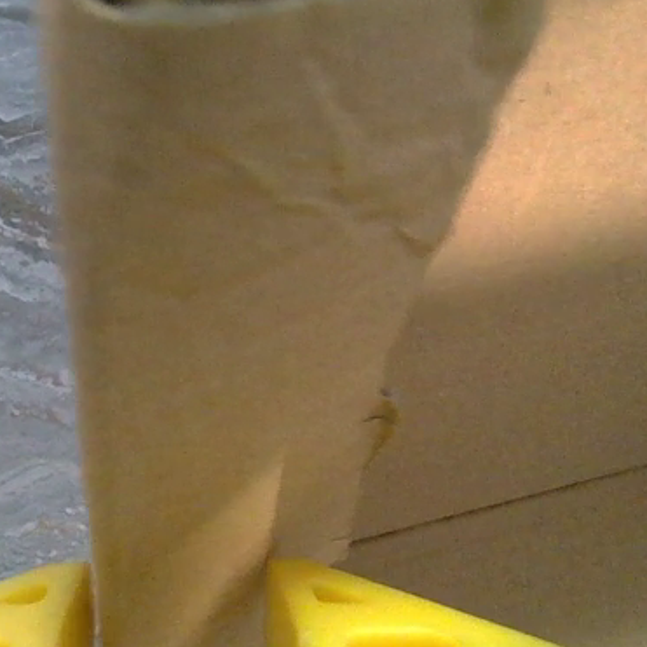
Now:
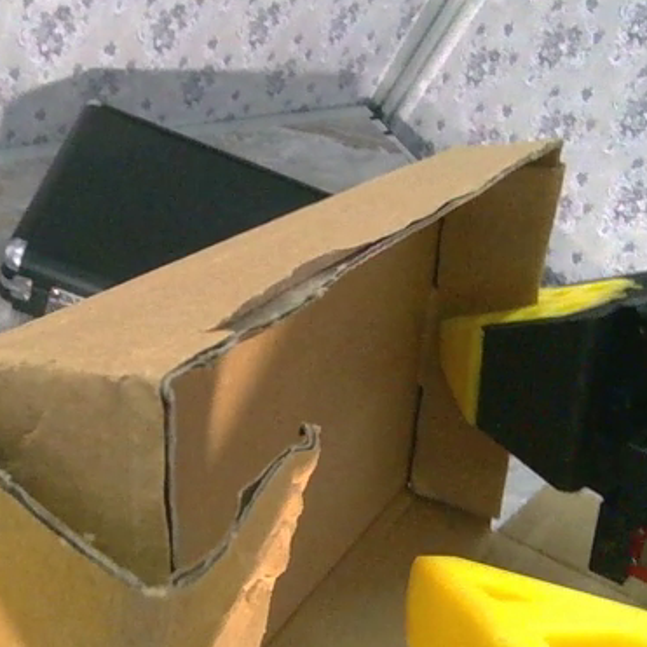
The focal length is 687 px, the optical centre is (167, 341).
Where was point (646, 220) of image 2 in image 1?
out of view
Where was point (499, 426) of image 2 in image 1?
moved
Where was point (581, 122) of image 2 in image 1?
out of view
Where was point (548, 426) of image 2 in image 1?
moved
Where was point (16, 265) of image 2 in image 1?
hidden
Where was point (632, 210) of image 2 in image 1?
out of view
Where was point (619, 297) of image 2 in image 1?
out of view
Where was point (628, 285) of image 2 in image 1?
out of view
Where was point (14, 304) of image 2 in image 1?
hidden
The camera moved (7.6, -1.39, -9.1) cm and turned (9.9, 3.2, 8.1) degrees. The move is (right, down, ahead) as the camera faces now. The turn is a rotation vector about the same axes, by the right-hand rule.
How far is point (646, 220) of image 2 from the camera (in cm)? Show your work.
Match in image 1: out of view, so can't triangulate
Depth by eye ~ 68.9 cm
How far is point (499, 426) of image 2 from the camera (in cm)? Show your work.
Match in image 1: it moved, so can't triangulate
Depth by eye ~ 22.1 cm
